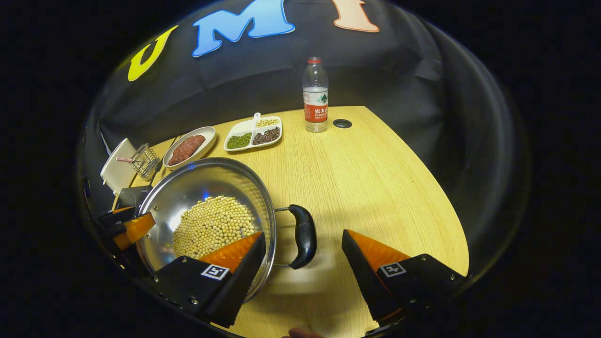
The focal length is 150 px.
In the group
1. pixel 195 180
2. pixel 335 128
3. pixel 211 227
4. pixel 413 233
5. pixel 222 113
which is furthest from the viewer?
pixel 222 113

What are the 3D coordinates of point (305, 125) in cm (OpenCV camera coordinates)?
(1.0, -14.4, 38.7)

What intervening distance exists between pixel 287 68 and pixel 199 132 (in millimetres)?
393

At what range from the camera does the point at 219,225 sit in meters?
0.20

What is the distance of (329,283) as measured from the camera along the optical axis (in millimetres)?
139

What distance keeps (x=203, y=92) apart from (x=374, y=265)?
2.068 ft

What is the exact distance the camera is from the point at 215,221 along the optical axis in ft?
0.68

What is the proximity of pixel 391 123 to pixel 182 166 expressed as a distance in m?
0.69

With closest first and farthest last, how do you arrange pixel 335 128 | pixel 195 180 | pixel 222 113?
pixel 195 180
pixel 335 128
pixel 222 113

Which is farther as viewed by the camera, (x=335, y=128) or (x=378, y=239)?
(x=335, y=128)

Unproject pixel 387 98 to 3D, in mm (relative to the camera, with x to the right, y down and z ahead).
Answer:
(327, -319, 443)

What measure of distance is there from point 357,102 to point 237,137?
0.44 metres

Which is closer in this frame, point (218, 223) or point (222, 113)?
point (218, 223)

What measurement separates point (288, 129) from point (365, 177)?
0.26m

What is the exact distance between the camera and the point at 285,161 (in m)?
0.31

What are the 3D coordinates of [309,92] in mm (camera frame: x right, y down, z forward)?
(18, -209, 303)

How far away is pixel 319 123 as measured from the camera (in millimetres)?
362

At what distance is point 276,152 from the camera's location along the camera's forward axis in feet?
1.10

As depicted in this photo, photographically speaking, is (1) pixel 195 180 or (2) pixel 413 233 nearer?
(2) pixel 413 233

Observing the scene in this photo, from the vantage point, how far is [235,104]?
17.62 inches

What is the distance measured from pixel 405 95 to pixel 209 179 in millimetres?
687

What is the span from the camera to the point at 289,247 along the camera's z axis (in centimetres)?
18.2

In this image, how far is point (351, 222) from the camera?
202 millimetres
